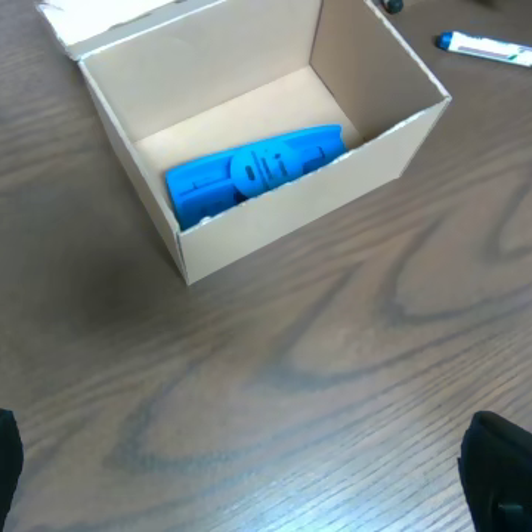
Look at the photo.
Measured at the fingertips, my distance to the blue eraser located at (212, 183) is 27 cm.
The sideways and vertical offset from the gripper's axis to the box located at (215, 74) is 2 cm to the left and 4 cm up.
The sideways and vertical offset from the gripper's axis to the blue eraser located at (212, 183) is 2 cm to the left and 3 cm down.
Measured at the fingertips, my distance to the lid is 42 cm.
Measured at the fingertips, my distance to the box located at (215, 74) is 33 cm.
